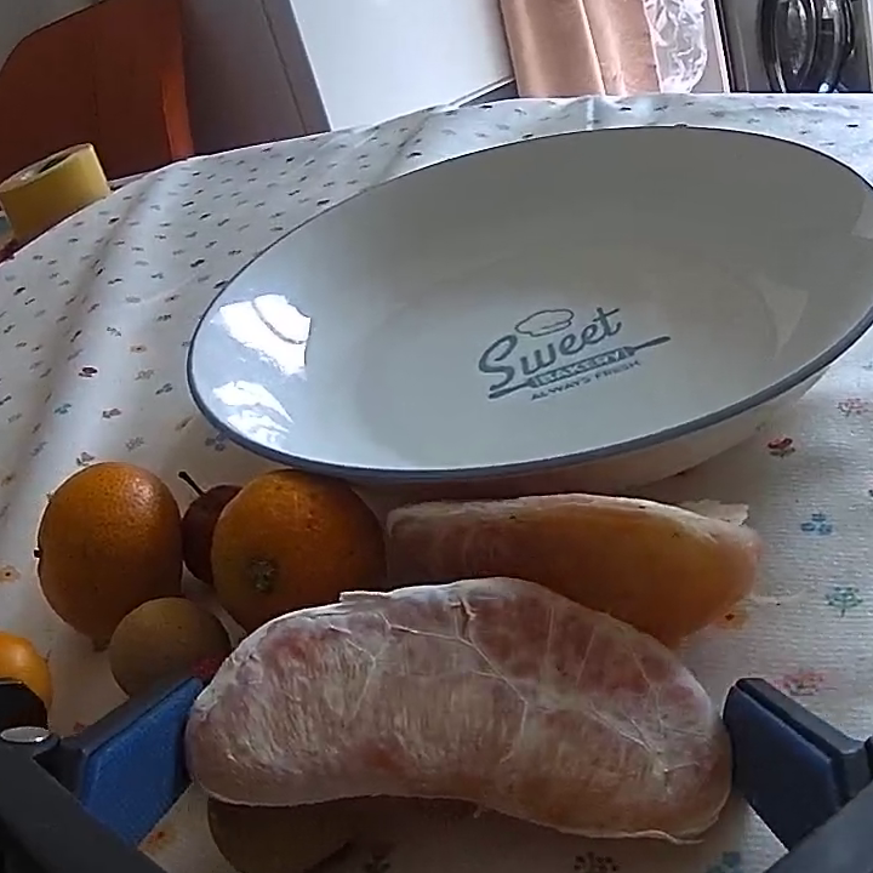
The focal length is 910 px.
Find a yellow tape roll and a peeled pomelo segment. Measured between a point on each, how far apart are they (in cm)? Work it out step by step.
Yellow tape roll: at (67, 180), depth ~ 56.5 cm
Peeled pomelo segment: at (512, 699), depth ~ 12.6 cm
Gap across the image ~ 36.8 cm
Depth gap = 56.5 - 12.6 = 43.9 cm
Total distance = sqrt(gap across the image**2 + depth gap**2) = sqrt(36.8**2 + 43.9**2) = 57.3 cm
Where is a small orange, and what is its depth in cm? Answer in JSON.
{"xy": [0, 655], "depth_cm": 17.5}
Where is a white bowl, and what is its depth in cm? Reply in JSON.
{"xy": [572, 311], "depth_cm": 28.6}
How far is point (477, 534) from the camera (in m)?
0.172
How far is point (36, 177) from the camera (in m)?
0.557
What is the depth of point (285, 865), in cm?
14.8
